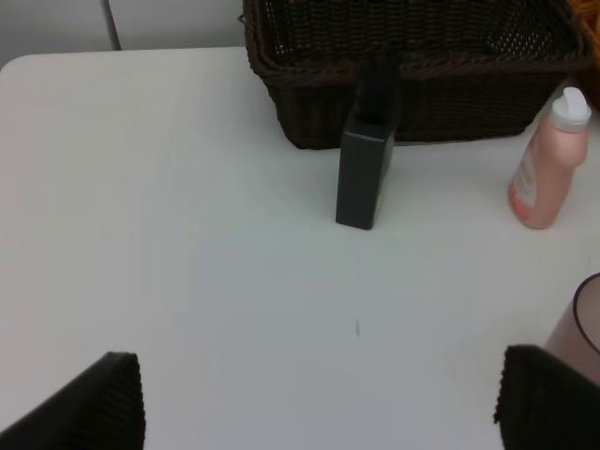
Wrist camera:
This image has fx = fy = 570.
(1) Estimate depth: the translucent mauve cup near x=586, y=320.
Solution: 34.4 centimeters
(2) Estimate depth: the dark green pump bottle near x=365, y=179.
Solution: 43.6 centimeters
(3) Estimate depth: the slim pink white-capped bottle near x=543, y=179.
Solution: 45.2 centimeters
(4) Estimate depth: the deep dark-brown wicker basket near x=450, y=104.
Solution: 51.1 centimeters
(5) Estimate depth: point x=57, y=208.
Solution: 49.7 centimeters
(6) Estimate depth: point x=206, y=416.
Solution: 38.0 centimeters
